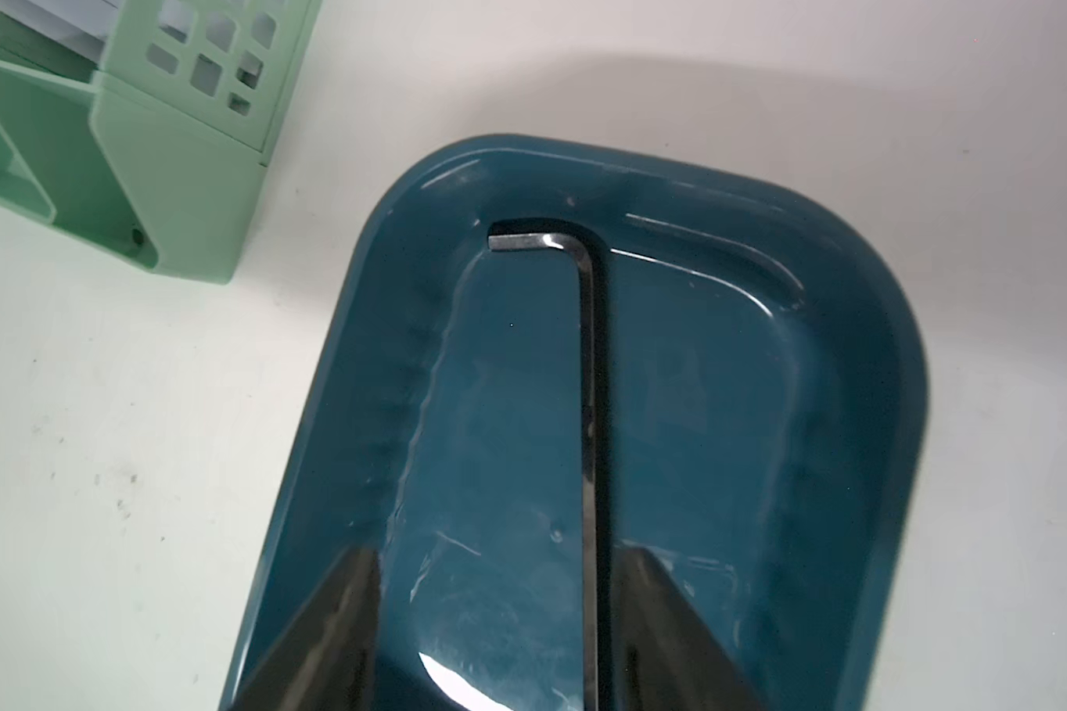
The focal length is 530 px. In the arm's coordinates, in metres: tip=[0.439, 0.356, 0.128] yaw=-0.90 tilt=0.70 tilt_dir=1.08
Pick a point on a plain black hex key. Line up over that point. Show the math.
Plain black hex key: pixel (591, 420)
Going straight down, the gripper lands at: (579, 472)
Error right in the picture ≈ 0.006 m
Error up in the picture ≈ 0.018 m
Picture right, in the arm's axes = (cos(yaw), sin(yaw)) = (cos(-0.90), sin(-0.90)) = (0.622, -0.783)
Picture up, in the arm's axes = (-sin(yaw), cos(yaw)) = (0.783, 0.622)
Move = error right × picture right + error up × picture up = 0.006 × (0.622, -0.783) + 0.018 × (0.783, 0.622) = (0.018, 0.006) m
Goal = tip + move = (0.439, 0.356) + (0.018, 0.006) = (0.457, 0.362) m
Distance to move = √(0.018² + 0.006²) = 0.019 m
Already lined up (within 0.02 m)? 0.019 < 0.02, so yes
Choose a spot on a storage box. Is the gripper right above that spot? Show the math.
Storage box: pixel (903, 378)
Going straight down, the gripper lands at: (579, 472)
Error right in the picture ≈ 0.087 m
Error up in the picture ≈ 0.034 m
Picture right, in the arm's axes = (cos(yaw), sin(yaw)) = (cos(-0.90), sin(-0.90)) = (0.622, -0.783)
Picture up, in the arm's axes = (-sin(yaw), cos(yaw)) = (0.783, 0.622)
Move = error right × picture right + error up × picture up = 0.087 × (0.622, -0.783) + 0.034 × (0.783, 0.622) = (0.081, -0.047) m
Goal = tip + move = (0.439, 0.356) + (0.081, -0.047) = (0.520, 0.309) m
Distance to move = √(0.081² + (-0.047)²) = 0.094 m
Lined up (within 0.02 m)? 0.094 ≥ 0.02, so no
